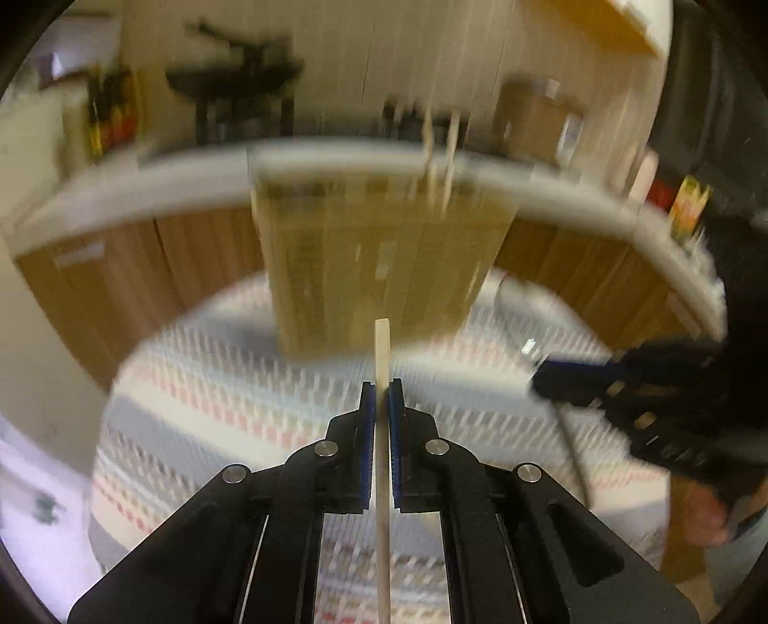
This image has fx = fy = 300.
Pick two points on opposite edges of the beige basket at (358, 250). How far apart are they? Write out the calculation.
True size ~ 14.6 cm
Opposite edges: (380, 174), (398, 343)
Size in the image = sqrt((398 - 380)**2 + (343 - 174)**2) = 170 px
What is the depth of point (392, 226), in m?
0.174
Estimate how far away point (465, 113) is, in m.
0.815
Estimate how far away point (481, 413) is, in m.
0.237
